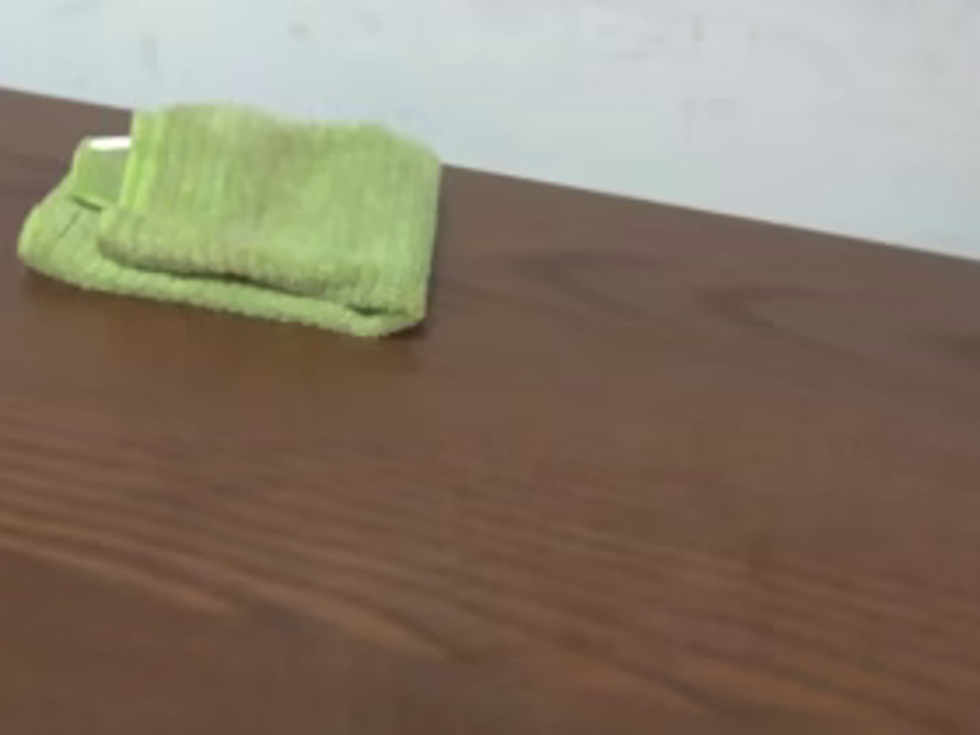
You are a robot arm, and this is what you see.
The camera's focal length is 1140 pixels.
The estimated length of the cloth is 16.3cm.
